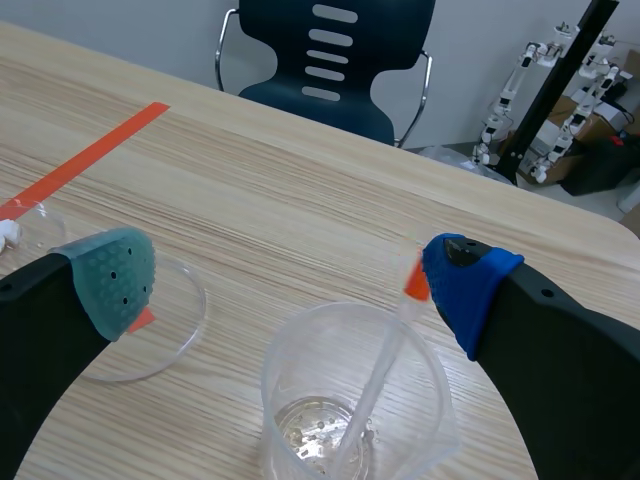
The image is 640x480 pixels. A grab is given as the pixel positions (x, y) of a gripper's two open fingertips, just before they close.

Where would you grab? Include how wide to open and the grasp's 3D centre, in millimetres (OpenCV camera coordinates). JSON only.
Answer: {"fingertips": [[391, 357], [427, 336]], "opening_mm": 34, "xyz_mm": [58, 75, 269]}

